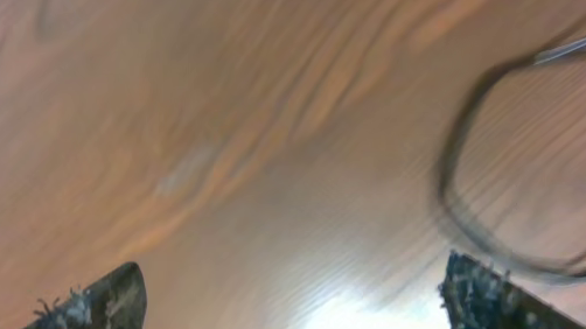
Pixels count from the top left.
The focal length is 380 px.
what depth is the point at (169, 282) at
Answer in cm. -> 38.5 cm.
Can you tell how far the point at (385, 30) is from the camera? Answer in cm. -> 32.5 cm.
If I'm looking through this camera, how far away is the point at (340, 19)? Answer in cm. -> 33.1 cm.
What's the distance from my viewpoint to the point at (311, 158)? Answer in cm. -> 34.6 cm.
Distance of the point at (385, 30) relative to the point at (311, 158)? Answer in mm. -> 127 mm.
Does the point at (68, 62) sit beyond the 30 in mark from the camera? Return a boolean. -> False
